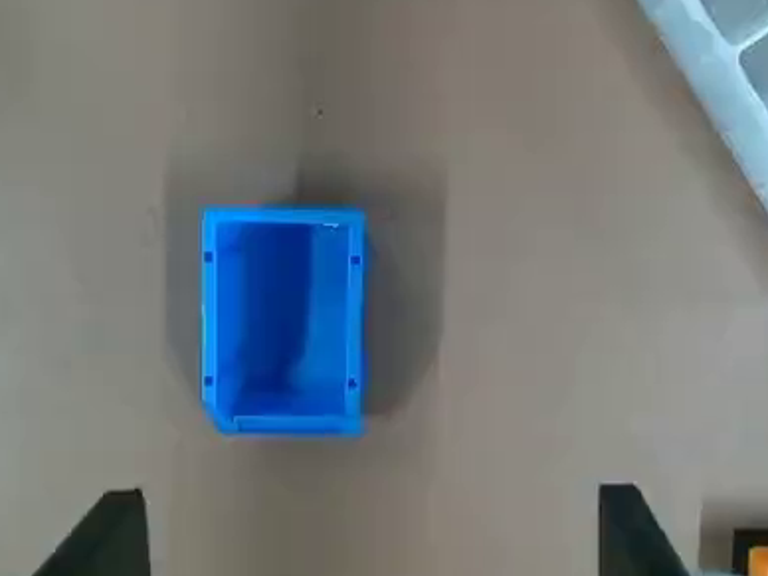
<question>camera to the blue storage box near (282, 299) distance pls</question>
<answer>616 millimetres.</answer>
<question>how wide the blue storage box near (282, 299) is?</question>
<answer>Somewhere near 113 millimetres.</answer>
